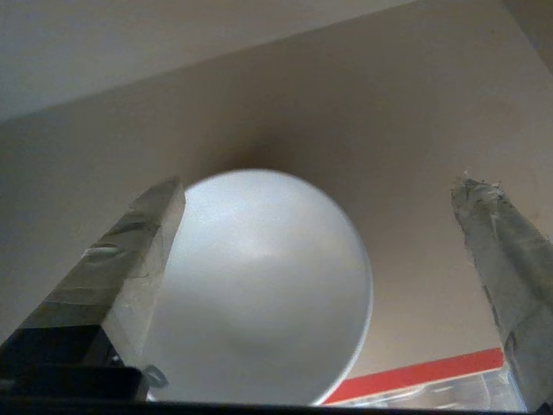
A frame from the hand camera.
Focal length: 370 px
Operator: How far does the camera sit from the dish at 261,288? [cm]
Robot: 19.9 cm.
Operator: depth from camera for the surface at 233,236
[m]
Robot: 0.206 m.
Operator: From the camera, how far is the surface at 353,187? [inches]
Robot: 9.7 in.
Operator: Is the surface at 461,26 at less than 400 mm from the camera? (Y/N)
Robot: Y.
